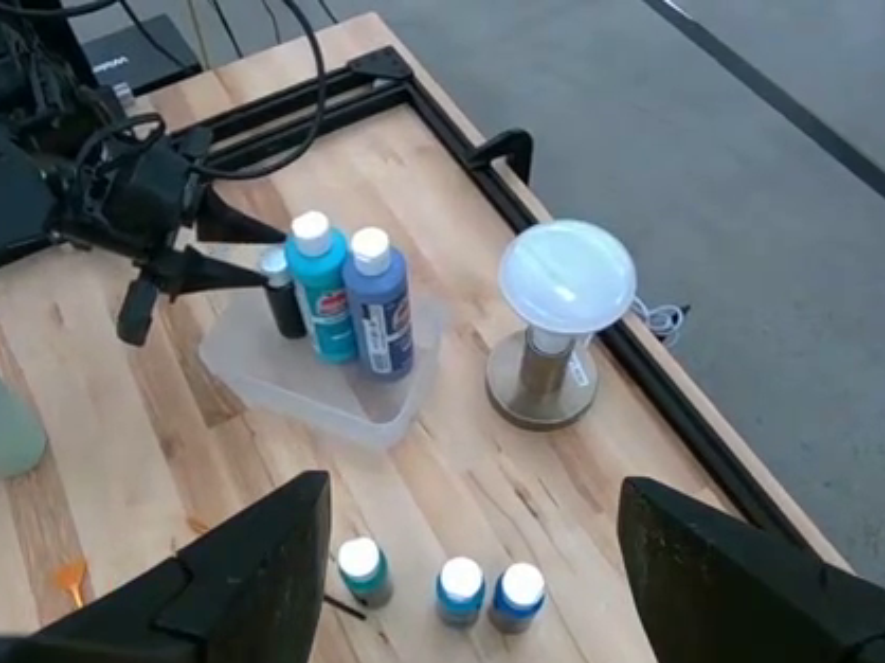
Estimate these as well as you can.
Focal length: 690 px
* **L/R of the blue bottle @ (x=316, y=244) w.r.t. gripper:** Left.
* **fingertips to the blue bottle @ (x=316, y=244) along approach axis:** 41.4 cm.
